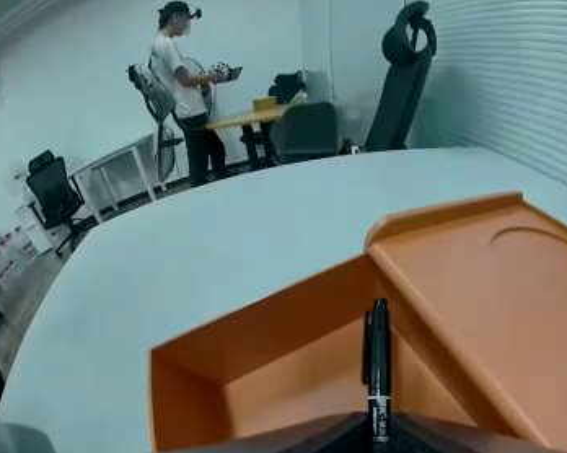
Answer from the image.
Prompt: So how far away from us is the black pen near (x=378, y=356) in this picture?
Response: 9.7 cm

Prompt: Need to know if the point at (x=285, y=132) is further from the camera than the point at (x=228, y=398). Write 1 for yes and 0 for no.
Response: 1

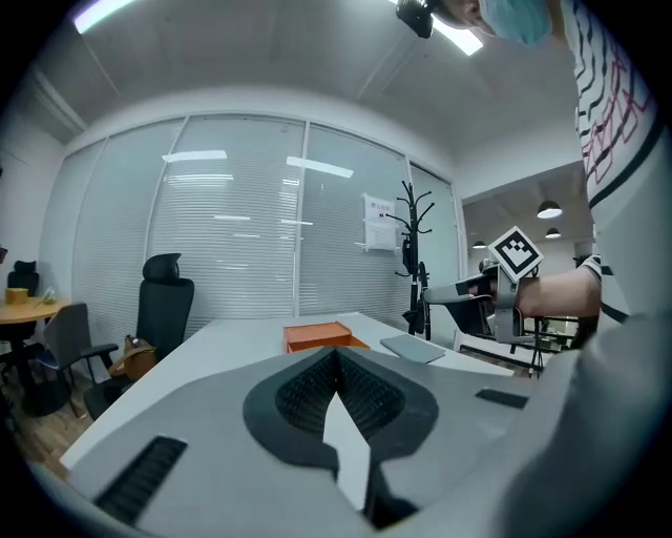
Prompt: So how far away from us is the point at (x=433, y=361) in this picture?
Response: 43.9 cm

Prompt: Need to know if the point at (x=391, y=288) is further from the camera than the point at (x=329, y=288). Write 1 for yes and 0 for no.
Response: 1

